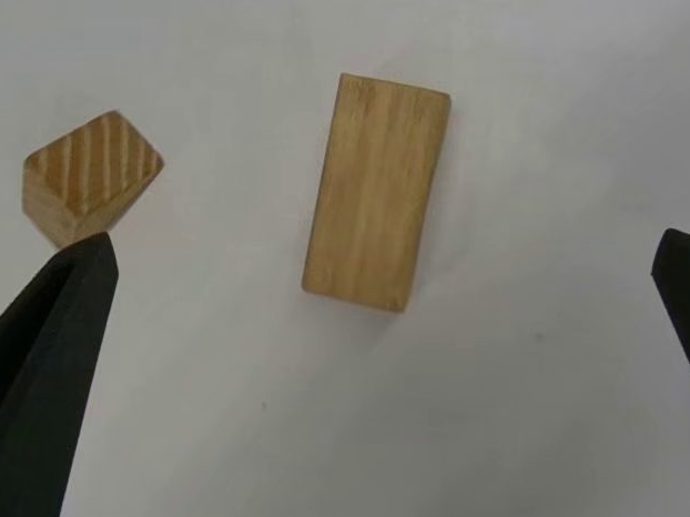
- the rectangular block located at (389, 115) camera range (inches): 7.4
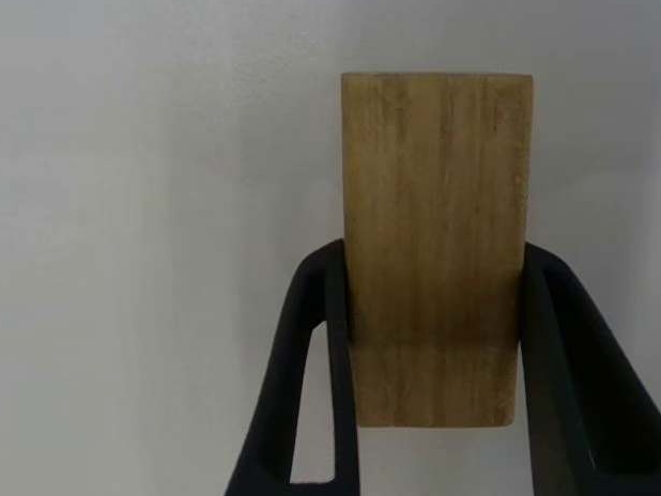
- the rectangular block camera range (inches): 3.9
